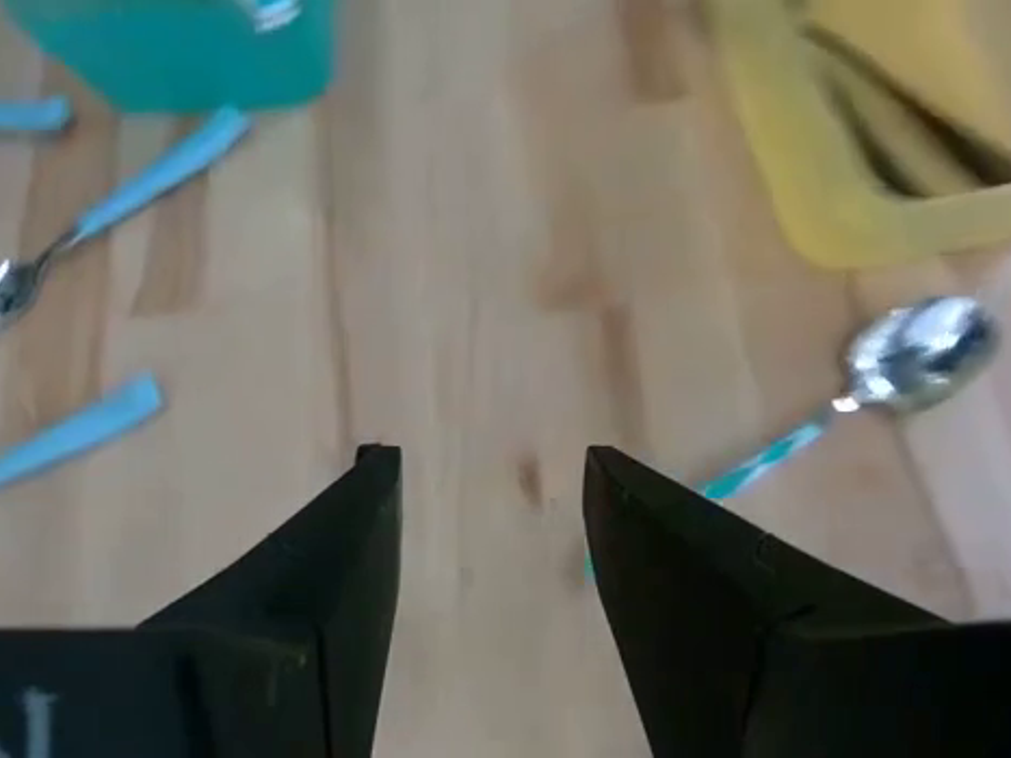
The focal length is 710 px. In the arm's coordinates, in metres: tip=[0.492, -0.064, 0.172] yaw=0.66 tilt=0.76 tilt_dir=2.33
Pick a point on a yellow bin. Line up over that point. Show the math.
Yellow bin: pixel (901, 141)
Where the gripper would land: (510, 583)
Gap right in the image ≈ 0.176 m
Gap up in the image ≈ 0.181 m
Image right, in the arm's axes = (cos(yaw), sin(yaw)) = (cos(0.66), sin(0.66)) = (0.790, 0.613)
Image up, in the arm's axes = (-sin(yaw), cos(yaw)) = (-0.613, 0.790)
Move = gap right × image right + gap up × image up = 0.176 × (0.790, 0.613) + 0.181 × (-0.613, 0.790) = (0.028, 0.251) m
Target = tip + move = (0.492, -0.064) + (0.028, 0.251) = (0.520, 0.187) m
Length of the move = √(0.028² + 0.251²) = 0.253 m
Lined up before the move (within 0.02 m)? 0.253 ≥ 0.02, so no
